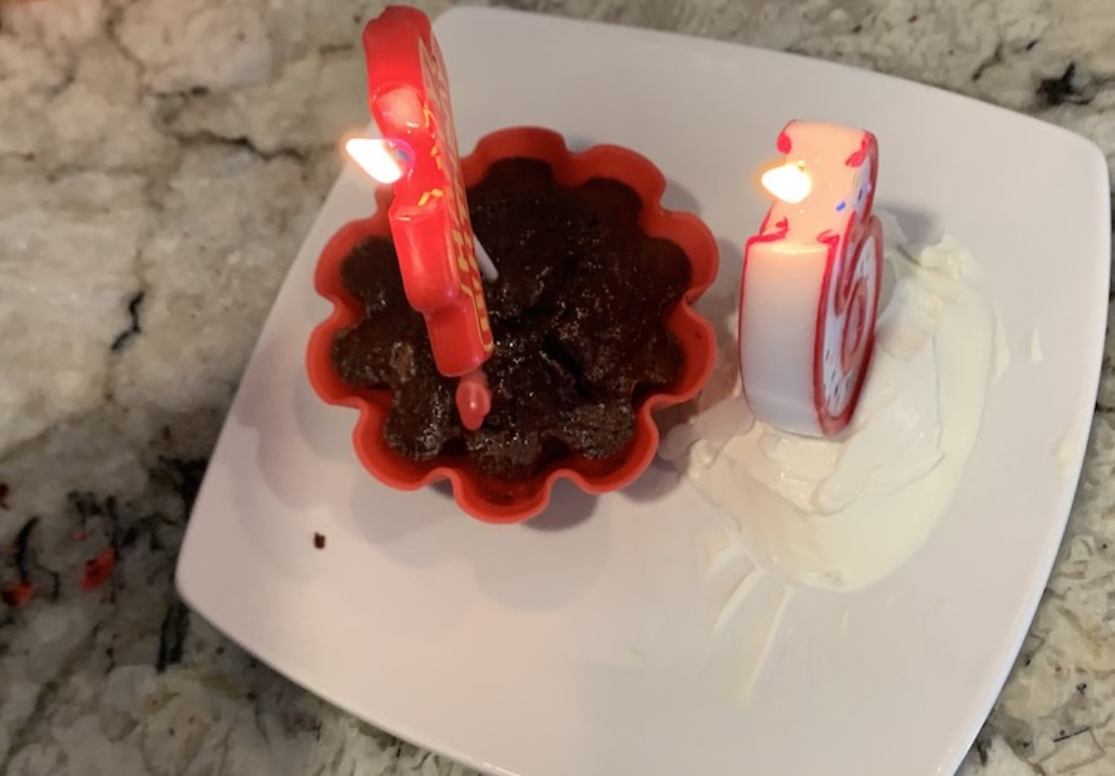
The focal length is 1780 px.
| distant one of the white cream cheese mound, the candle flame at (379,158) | the white cream cheese mound |
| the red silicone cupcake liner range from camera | 32.0 centimetres |
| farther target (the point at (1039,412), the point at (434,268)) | the point at (1039,412) |
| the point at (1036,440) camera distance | 32.3 centimetres |
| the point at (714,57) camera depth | 36.6 centimetres |
